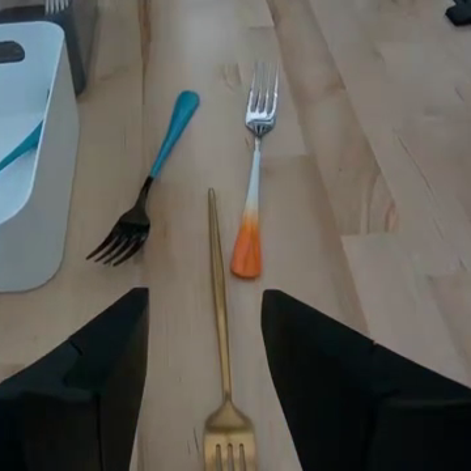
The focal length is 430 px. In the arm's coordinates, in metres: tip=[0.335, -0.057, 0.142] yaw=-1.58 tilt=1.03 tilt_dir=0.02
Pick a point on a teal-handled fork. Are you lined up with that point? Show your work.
Teal-handled fork: pixel (126, 240)
Going straight down, the gripper lands at: (210, 449)
Gap right in the image ≈ -0.052 m
Gap up in the image ≈ 0.135 m
Image right, in the arm's axes = (cos(yaw), sin(yaw)) = (cos(-1.58), sin(-1.58)) = (-0.009, -1.000)
Image up, in the arm's axes = (-sin(yaw), cos(yaw)) = (1.000, -0.009)
Move = gap right × image right + gap up × image up = -0.052 × (-0.009, -1.000) + 0.135 × (1.000, -0.009) = (0.135, 0.051) m
Target = tip + move = (0.335, -0.057) + (0.135, 0.051) = (0.470, -0.006) m
Length of the move = √(0.135² + 0.051²) = 0.144 m
Lined up (within 0.02 m)? 0.144 ≥ 0.02, so no
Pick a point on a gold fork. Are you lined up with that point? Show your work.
Gold fork: pixel (228, 433)
Going straight down, the gripper lands at: (210, 449)
Gap right in the image ≈ 0.010 m
Gap up in the image ≈ 0.008 m
Image right, in the arm's axes = (cos(yaw), sin(yaw)) = (cos(-1.58), sin(-1.58)) = (-0.009, -1.000)
Image up, in the arm's axes = (-sin(yaw), cos(yaw)) = (1.000, -0.009)
Move = gap right × image right + gap up × image up = 0.010 × (-0.009, -1.000) + 0.008 × (1.000, -0.009) = (0.008, -0.010) m
Target = tip + move = (0.335, -0.057) + (0.008, -0.010) = (0.343, -0.067) m
Length of the move = √(0.008² + (-0.010)²) = 0.013 m
Lined up (within 0.02 m)? 0.013 < 0.02, so yes
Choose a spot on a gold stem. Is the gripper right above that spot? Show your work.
Gold stem: pixel (219, 289)
Going straight down, the gripper lands at: (210, 449)
Gap right in the image ≈ 0.010 m
Gap up in the image ≈ 0.094 m
Image right, in the arm's axes = (cos(yaw), sin(yaw)) = (cos(-1.58), sin(-1.58)) = (-0.009, -1.000)
Image up, in the arm's axes = (-sin(yaw), cos(yaw)) = (1.000, -0.009)
Move = gap right × image right + gap up × image up = 0.010 × (-0.009, -1.000) + 0.094 × (1.000, -0.009) = (0.094, -0.011) m
Target = tip + move = (0.335, -0.057) + (0.094, -0.011) = (0.429, -0.068) m
Length of the move = √(0.094² + (-0.011)²) = 0.095 m
Lined up (within 0.02 m)? 0.095 ≥ 0.02, so no
